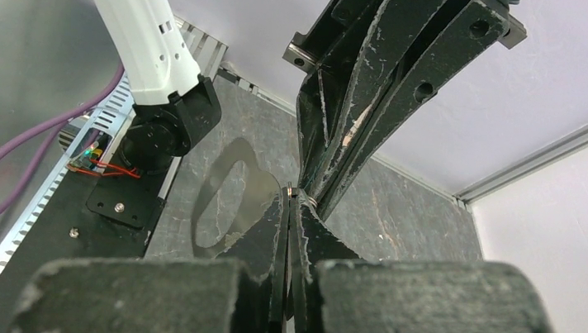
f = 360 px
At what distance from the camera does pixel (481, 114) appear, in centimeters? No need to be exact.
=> 75 cm
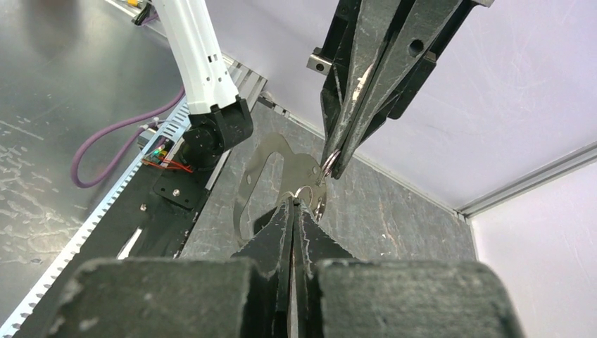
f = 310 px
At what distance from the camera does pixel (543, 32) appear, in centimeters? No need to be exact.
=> 56 cm
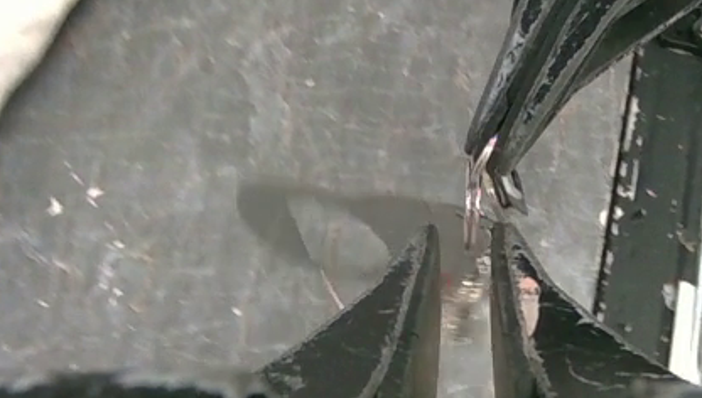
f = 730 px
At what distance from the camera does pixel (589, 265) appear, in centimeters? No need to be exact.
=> 46 cm
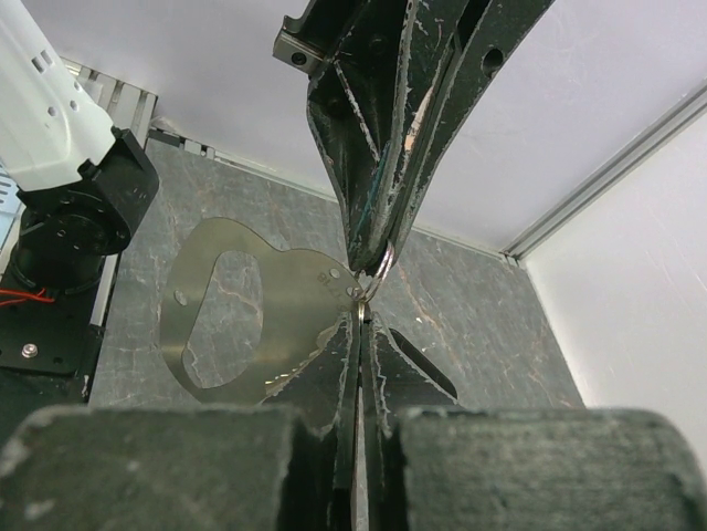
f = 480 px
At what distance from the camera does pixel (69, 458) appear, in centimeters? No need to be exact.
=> 3 cm
